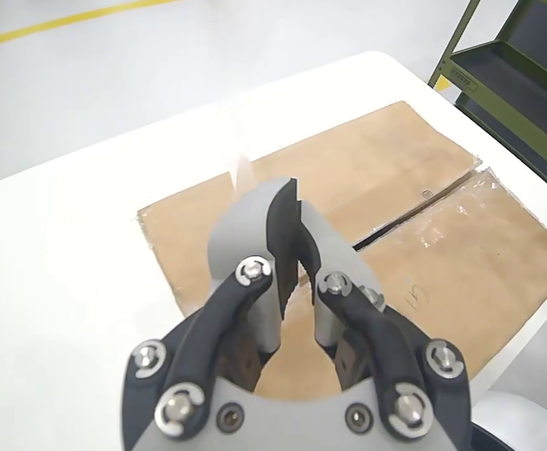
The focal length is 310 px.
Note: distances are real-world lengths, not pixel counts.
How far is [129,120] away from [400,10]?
6.823ft

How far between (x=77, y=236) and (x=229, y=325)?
1.388 ft

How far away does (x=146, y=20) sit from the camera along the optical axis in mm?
1765

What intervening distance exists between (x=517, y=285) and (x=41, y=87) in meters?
1.92

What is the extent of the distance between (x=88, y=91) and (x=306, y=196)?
1.60 meters

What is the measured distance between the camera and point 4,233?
0.42 metres

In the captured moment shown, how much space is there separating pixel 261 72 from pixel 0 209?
1.44m

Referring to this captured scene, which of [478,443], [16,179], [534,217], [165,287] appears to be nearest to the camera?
[534,217]

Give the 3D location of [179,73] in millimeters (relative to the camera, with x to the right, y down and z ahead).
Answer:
(-485, -777, 1525)

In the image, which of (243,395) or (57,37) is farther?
(57,37)

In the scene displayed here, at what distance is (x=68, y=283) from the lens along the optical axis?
390 millimetres

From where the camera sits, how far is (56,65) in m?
1.52

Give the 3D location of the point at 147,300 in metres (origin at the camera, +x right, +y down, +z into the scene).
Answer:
(-0.153, 0.092, 0.385)

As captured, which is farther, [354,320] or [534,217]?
[534,217]

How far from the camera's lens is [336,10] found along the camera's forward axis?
1977 millimetres

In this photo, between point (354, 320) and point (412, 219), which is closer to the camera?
point (354, 320)

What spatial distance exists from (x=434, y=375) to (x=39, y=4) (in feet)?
8.92

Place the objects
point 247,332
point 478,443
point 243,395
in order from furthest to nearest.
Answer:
point 478,443 > point 247,332 > point 243,395

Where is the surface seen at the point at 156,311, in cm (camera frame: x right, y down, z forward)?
(-14.0, 10.3, 37.9)

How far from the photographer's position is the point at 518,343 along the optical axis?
14.33 inches

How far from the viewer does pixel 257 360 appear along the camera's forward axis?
0.318 feet

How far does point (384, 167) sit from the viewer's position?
28.6 centimetres

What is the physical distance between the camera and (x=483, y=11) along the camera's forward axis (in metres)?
2.15
